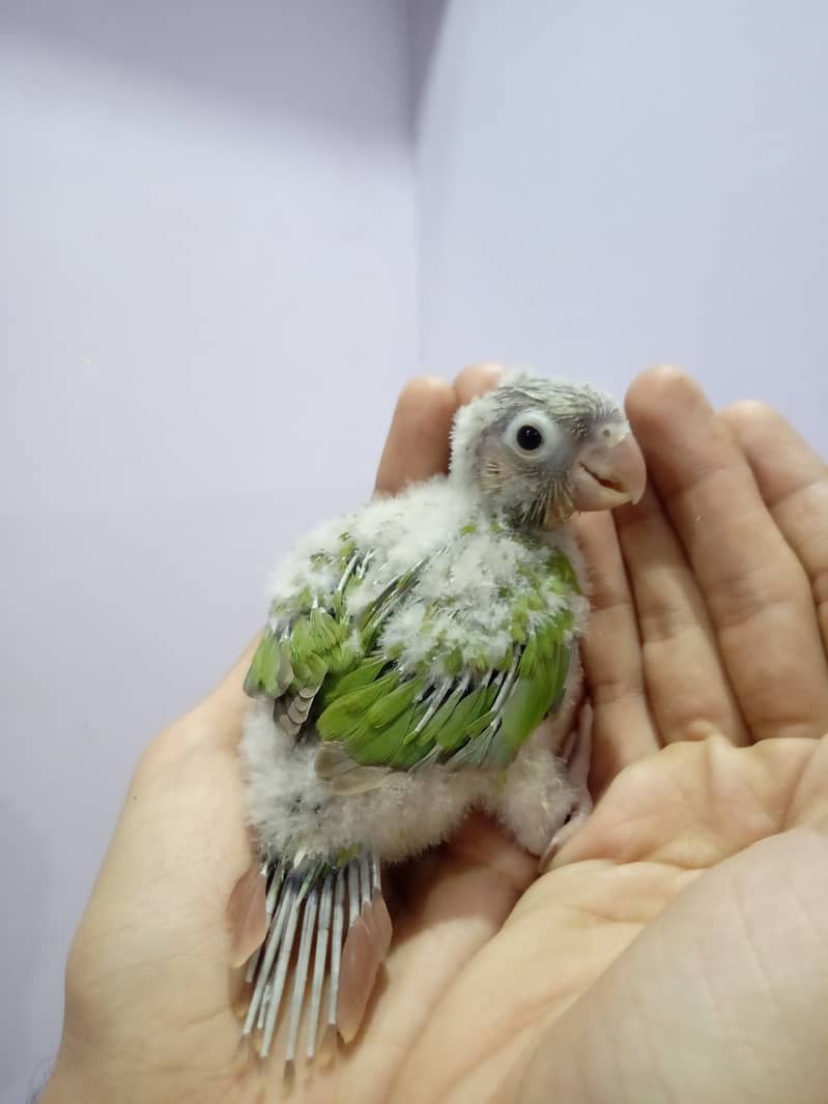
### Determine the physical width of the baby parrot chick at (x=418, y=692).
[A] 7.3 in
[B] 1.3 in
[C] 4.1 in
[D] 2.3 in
[D] 2.3 in

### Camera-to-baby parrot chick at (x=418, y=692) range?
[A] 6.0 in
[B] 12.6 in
[A] 6.0 in

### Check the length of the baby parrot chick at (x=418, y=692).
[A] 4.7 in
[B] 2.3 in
[A] 4.7 in

